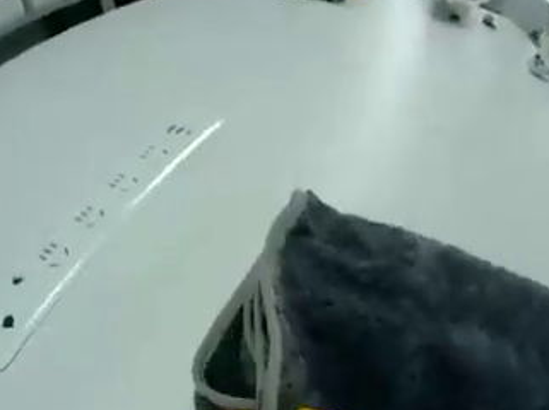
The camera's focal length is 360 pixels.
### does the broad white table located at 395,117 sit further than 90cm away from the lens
Nope.

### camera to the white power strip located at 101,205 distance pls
Around 26.1cm.

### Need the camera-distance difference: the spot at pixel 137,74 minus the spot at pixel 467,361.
Around 30.0cm.

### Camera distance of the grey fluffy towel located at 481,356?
Around 15.5cm.

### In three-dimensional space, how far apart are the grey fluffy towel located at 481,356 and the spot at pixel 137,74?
Around 49.2cm.

